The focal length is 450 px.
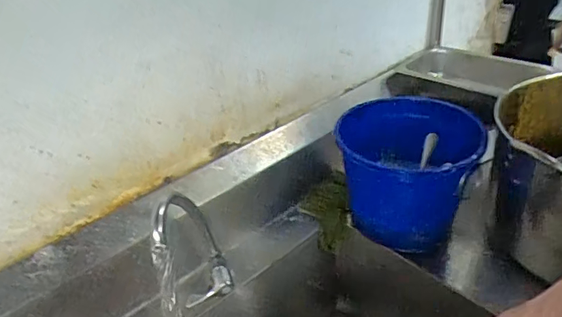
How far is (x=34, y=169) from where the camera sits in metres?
0.544

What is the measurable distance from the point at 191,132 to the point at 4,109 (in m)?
0.244

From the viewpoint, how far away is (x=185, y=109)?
2.112ft

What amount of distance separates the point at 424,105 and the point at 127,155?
45.8 centimetres

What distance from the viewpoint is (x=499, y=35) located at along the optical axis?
4.847 feet

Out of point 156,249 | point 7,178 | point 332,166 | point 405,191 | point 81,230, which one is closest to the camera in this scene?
point 156,249

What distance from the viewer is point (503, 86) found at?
3.049 feet

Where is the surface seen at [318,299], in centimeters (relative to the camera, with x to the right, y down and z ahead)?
(6.9, 25.8, 83.1)

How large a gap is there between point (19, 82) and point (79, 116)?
75 millimetres

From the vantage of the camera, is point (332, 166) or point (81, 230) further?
point (332, 166)

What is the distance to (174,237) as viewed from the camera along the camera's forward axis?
656mm

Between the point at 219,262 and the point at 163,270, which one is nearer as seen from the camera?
the point at 163,270

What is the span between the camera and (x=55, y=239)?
0.585m

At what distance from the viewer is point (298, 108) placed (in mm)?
823

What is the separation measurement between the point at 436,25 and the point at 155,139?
75.4 centimetres

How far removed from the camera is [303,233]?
2.547 ft

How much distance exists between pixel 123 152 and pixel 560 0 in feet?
6.877

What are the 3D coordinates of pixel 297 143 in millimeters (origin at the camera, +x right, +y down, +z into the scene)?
(28, -26, 774)

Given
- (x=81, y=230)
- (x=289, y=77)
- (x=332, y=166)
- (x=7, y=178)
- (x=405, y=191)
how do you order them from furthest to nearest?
(x=332, y=166), (x=289, y=77), (x=405, y=191), (x=81, y=230), (x=7, y=178)

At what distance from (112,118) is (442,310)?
647mm

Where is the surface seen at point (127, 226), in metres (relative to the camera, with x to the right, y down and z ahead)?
(-0.207, 0.091, 0.612)

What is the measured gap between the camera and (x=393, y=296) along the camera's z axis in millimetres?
809
